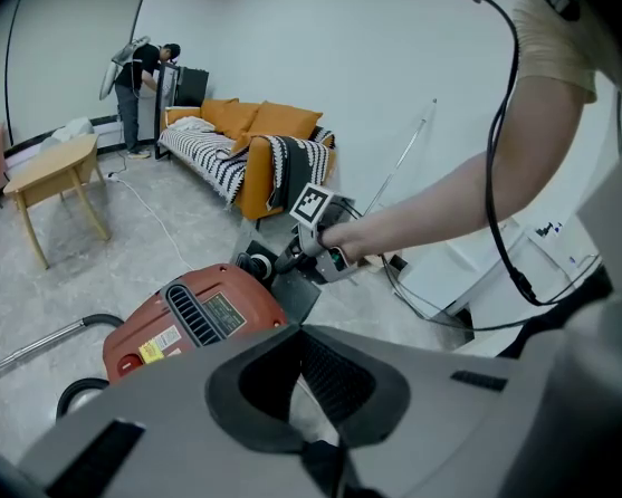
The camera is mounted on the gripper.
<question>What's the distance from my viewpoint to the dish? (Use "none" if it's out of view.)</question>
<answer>none</answer>
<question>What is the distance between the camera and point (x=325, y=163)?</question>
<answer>997 mm</answer>
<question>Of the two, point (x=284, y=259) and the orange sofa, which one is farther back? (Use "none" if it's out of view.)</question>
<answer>the orange sofa</answer>
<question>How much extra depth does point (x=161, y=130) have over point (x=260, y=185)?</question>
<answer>404 mm</answer>
